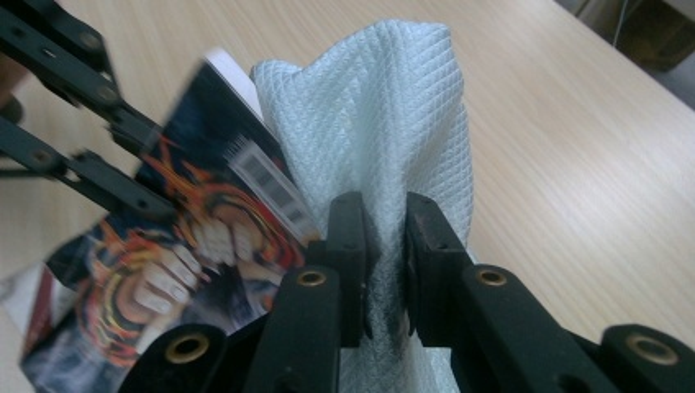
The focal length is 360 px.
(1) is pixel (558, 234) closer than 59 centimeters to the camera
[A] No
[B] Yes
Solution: B
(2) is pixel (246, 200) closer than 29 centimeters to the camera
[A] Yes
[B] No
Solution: A
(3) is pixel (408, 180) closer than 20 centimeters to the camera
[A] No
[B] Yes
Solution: B
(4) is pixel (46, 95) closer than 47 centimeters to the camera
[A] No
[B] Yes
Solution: B
